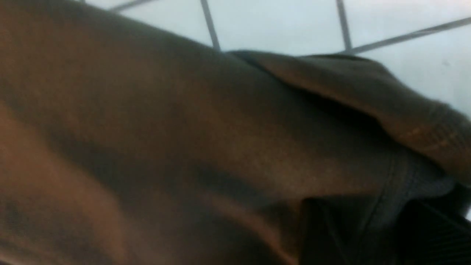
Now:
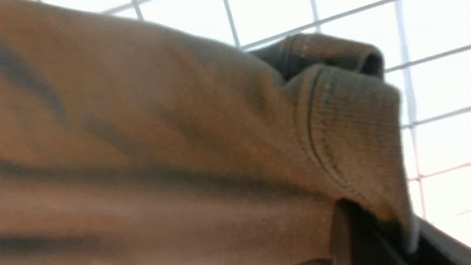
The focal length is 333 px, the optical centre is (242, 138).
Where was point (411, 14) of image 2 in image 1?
out of view
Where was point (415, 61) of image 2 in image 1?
out of view
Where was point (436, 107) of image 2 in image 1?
out of view
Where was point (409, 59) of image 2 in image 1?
out of view
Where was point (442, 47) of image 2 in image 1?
out of view
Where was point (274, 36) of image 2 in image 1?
out of view
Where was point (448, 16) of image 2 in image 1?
out of view
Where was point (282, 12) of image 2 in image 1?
out of view
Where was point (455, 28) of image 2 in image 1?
out of view
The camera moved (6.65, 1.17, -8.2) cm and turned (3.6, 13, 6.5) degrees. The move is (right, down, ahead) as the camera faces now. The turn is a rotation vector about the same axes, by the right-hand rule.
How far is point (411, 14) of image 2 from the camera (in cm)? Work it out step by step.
Match in image 1: out of view, so can't triangulate
Estimated depth ≈ 21.0 cm
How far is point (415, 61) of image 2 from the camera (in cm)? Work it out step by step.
Match in image 1: out of view, so can't triangulate
Estimated depth ≈ 21.9 cm
